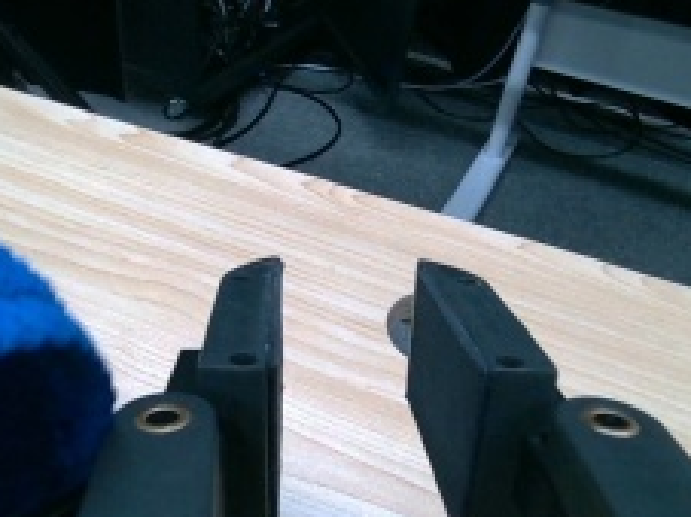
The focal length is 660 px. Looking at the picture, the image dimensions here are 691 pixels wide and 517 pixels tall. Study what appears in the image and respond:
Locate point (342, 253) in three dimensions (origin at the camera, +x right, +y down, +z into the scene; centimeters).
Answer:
(-0.2, -0.2, 33.7)

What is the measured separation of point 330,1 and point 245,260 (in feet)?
5.633

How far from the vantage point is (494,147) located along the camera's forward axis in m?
1.569

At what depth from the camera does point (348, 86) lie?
6.140 ft

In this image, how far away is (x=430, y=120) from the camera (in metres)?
1.772

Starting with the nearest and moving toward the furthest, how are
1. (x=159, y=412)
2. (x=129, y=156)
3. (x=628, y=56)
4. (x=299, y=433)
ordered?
(x=159, y=412) → (x=299, y=433) → (x=129, y=156) → (x=628, y=56)

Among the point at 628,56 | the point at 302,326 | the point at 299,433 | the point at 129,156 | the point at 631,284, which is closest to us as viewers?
the point at 299,433

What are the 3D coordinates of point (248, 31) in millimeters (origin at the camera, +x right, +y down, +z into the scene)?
(-253, -580, 1713)

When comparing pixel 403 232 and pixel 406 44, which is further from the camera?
pixel 406 44

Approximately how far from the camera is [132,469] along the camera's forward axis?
0.062 metres

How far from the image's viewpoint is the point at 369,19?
1597mm

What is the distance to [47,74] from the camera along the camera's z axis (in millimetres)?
1401

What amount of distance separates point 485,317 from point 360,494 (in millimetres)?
166

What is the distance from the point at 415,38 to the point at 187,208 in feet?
5.695

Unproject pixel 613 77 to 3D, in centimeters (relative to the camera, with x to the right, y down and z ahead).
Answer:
(55.1, -37.3, 143.6)

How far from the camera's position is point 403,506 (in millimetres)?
234

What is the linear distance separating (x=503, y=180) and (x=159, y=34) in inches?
33.74

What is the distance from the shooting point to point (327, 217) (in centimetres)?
35.9

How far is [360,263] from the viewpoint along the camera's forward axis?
0.333 meters

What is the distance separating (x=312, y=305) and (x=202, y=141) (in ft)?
4.442

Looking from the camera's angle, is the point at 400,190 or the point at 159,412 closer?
the point at 159,412

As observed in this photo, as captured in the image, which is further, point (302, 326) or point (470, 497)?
point (302, 326)

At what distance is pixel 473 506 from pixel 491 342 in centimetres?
2.1
